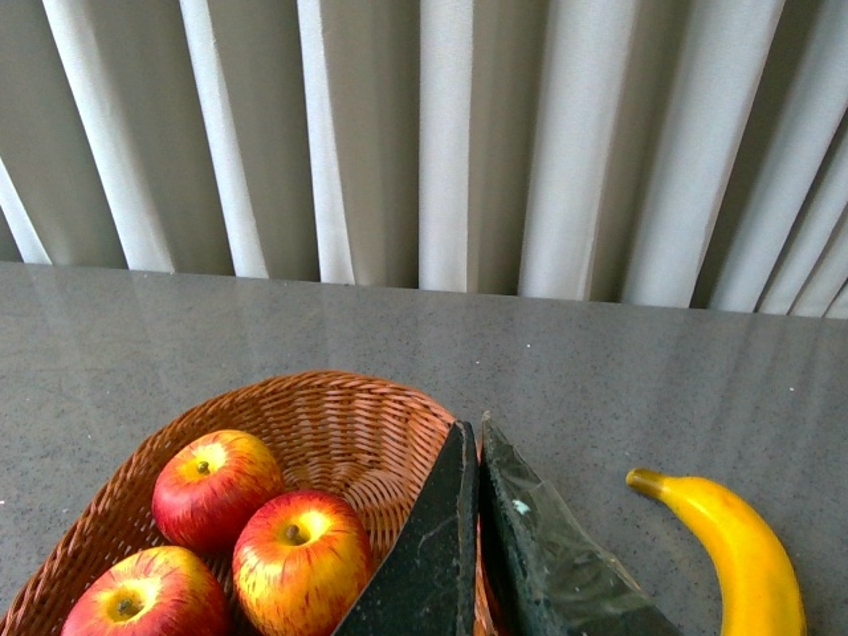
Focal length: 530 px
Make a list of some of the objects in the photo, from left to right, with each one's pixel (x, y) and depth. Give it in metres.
- red apple: [160, 590], 0.251 m
- red apple: [204, 497], 0.296 m
- red apple: [302, 559], 0.255 m
- brown wicker basket: [374, 443], 0.399 m
- white curtain: [661, 153], 0.572 m
- yellow banana: [759, 588], 0.299 m

